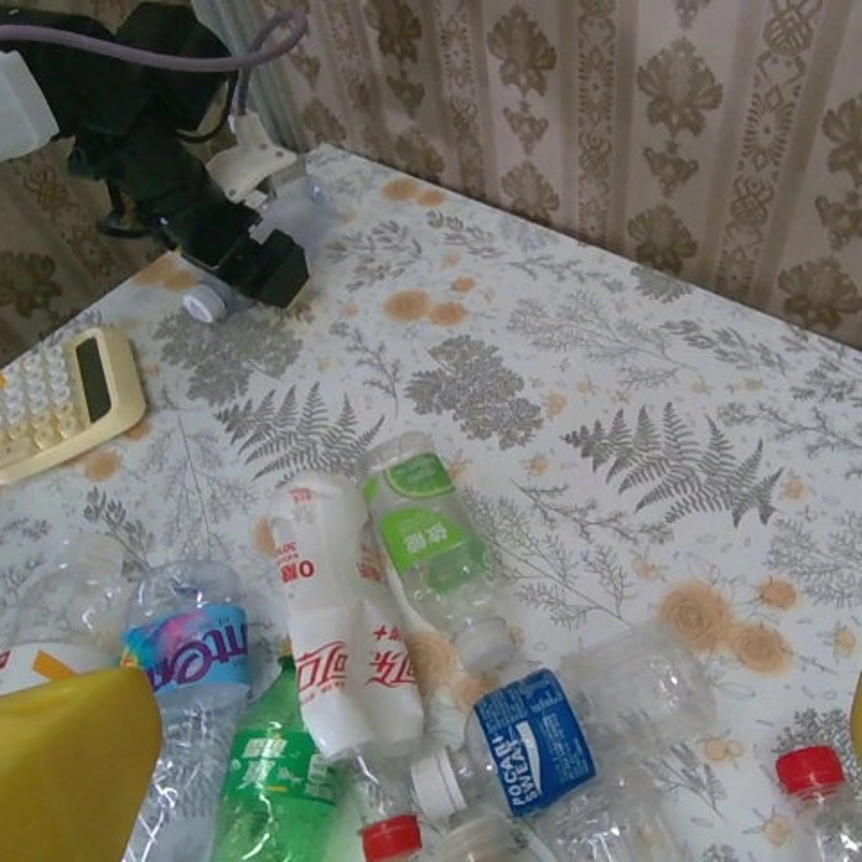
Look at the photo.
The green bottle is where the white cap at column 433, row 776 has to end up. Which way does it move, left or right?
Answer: Left
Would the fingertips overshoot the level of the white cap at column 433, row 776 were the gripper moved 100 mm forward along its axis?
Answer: No
